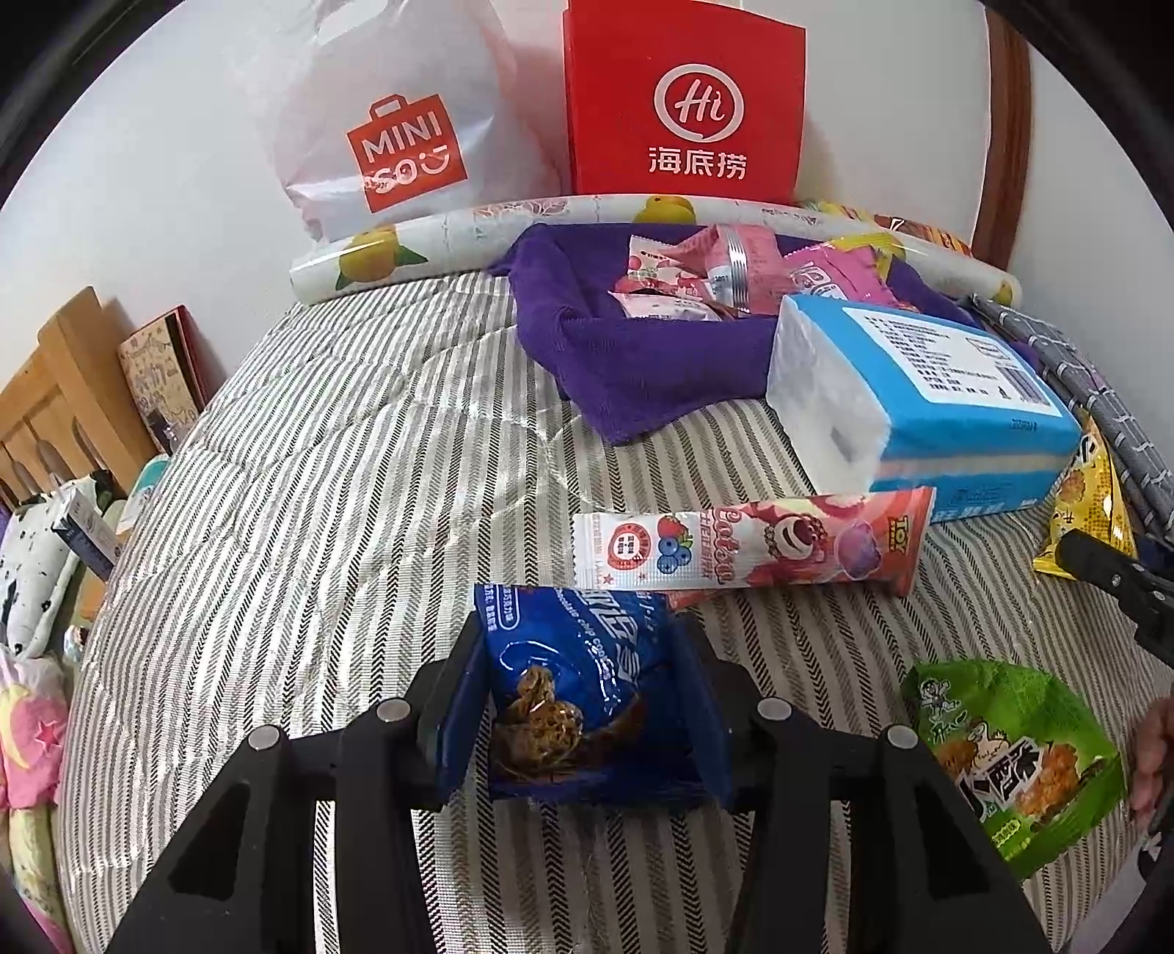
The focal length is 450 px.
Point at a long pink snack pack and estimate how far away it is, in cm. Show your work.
Pixel: (749, 540)
Endpoints: (752, 502), (758, 587)
Size in pixels = √((758 - 752)² + (587 - 502)²) = 85 px
Actual size ≈ 2.5 cm
Distance = focal length × actual size / size in pixels = 450 × 2.5 / 85 = 13.2 cm
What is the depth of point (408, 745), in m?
0.067
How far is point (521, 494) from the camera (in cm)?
16.7
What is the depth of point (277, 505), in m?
0.169
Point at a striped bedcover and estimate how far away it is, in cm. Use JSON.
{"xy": [331, 514], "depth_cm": 16.4}
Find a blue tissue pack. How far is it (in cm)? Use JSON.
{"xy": [932, 390], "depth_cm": 11.3}
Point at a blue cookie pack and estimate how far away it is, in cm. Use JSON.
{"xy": [573, 690], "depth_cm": 9.3}
